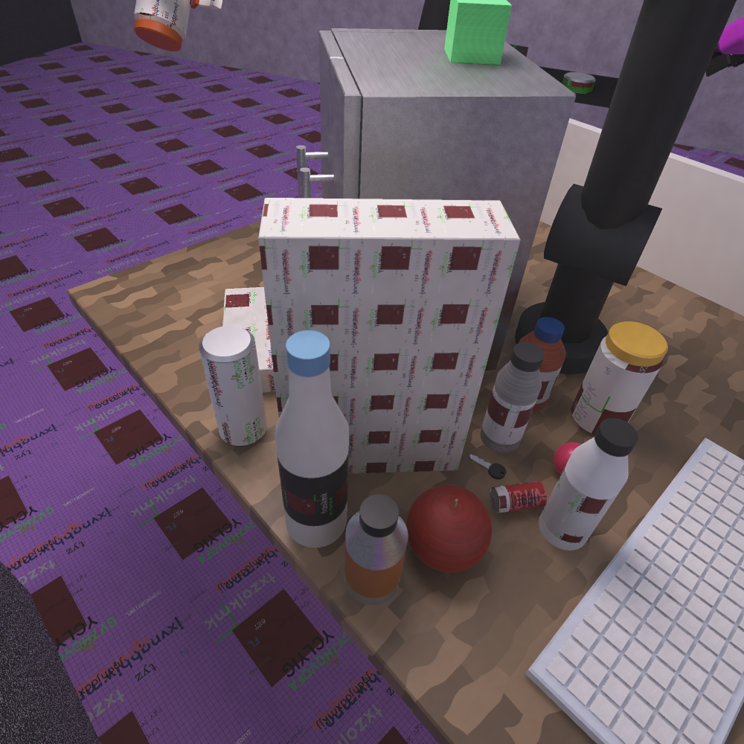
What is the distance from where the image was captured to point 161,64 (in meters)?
3.63

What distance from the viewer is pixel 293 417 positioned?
15.64 inches

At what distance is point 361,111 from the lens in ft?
1.48

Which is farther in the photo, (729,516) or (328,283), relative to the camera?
(729,516)

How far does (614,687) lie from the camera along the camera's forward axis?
41.5 centimetres

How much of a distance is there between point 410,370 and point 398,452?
0.12m

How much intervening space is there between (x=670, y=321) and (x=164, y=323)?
2.400 feet

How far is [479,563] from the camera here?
1.645 feet

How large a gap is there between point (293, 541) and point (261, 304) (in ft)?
1.07

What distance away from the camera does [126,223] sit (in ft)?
6.89

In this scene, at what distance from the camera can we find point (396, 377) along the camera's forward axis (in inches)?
18.47

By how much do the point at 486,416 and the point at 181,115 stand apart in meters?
3.04

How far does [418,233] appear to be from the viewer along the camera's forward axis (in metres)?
0.38

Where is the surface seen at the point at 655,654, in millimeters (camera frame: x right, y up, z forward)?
(234, -233, 437)

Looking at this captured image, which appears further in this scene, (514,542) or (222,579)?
(222,579)

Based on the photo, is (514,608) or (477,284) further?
(514,608)

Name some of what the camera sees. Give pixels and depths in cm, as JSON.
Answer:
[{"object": "bottle", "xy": [512, 399], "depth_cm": 53.8}, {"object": "jar", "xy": [162, 22], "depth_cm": 76.2}]

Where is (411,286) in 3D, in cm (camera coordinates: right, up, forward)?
(3.0, 6.5, 40.2)
